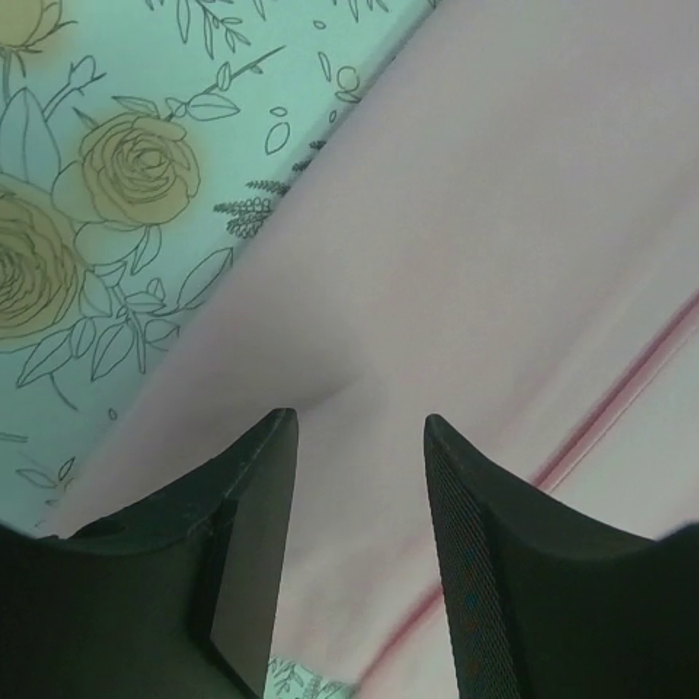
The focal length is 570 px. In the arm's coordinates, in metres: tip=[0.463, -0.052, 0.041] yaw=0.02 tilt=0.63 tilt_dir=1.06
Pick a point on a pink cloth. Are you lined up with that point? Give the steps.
Pink cloth: at (497, 246)
Spot straight below the gripper: (328, 387)
Error right in the image ≈ 0.054 m
Error up in the image ≈ 0.040 m
Image right, in the arm's axes = (cos(yaw), sin(yaw)) = (cos(0.02), sin(0.02)) = (1.000, 0.020)
Image up, in the arm's axes = (-sin(yaw), cos(yaw)) = (-0.020, 1.000)
Move = error right * image right + error up * image up = 0.054 * (1.000, 0.020) + 0.040 * (-0.020, 1.000) = (0.053, 0.041) m
Goal = tip + move = (0.463, -0.052) + (0.053, 0.041) = (0.516, -0.011) m
Distance to move = sqrt(0.053^2 + 0.041^2) = 0.067 m
Lined up (within 0.02 m)? 0.067 >= 0.02, so no
